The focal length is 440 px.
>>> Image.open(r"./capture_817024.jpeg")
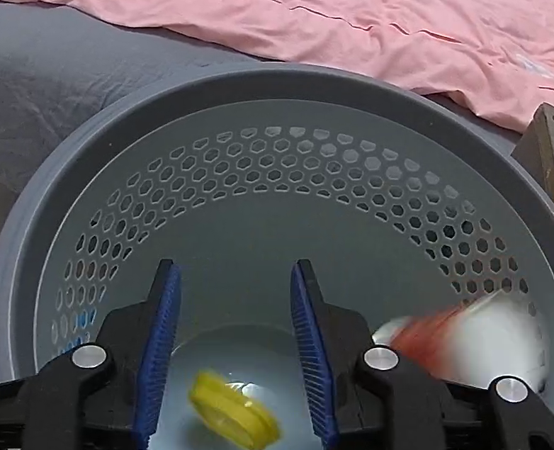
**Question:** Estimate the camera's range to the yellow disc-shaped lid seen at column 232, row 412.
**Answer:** 28.6 centimetres.

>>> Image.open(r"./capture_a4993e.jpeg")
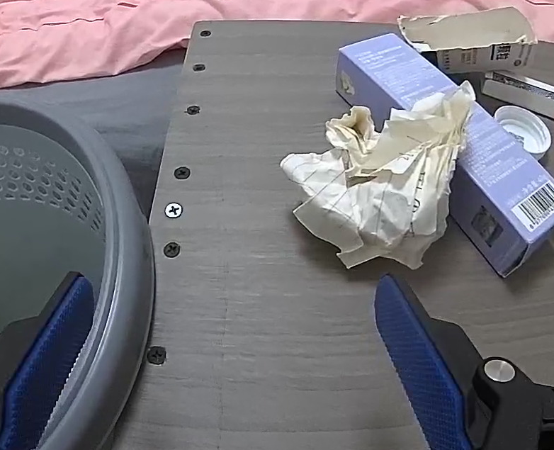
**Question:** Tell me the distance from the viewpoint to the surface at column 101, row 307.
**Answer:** 15.5 centimetres.

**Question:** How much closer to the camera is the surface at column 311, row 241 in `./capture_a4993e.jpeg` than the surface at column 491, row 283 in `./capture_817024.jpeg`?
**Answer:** 3.5 centimetres.

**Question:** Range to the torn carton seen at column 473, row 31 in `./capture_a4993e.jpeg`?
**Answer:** 22.4 centimetres.

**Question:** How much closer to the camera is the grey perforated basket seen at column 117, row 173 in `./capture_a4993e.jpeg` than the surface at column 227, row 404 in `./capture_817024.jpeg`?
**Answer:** 9.5 centimetres.

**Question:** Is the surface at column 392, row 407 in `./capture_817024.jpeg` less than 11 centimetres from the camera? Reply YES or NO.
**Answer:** YES.

